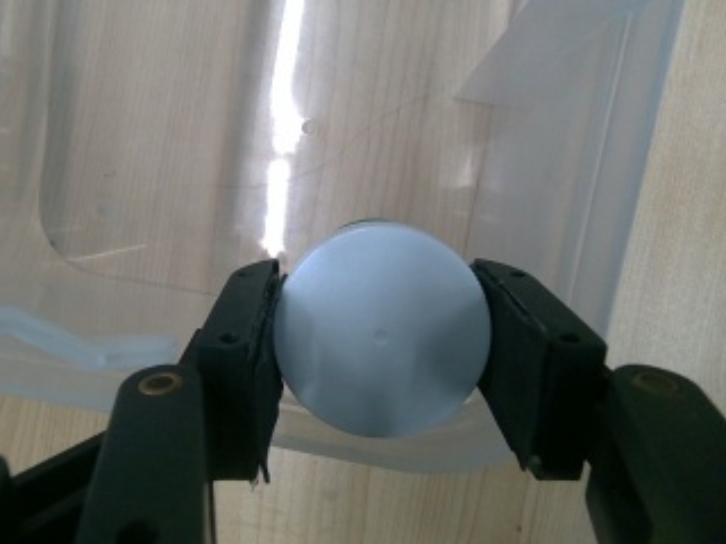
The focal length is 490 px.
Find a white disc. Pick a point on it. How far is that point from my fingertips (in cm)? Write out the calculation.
Where the fingertips would meet: pixel (366, 305), depth ~ 11.4 cm
White disc: pixel (382, 320), depth ~ 8.5 cm
Forward = object depth - fingertip depth = 8.5 - 11.4 = -2.9 cm
Right of the fingertips ~ 0.0 cm
Down from the fingertips ~ 0.1 cm
Straight-line distance = sqrt(forward**2 + right**2 + down**2) = sqrt((-2.9)**2 + 0.0**2 + 0.1**2) = 2.9 cm
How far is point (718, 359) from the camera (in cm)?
19.2
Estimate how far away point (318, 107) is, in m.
0.189
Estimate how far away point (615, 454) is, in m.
0.066
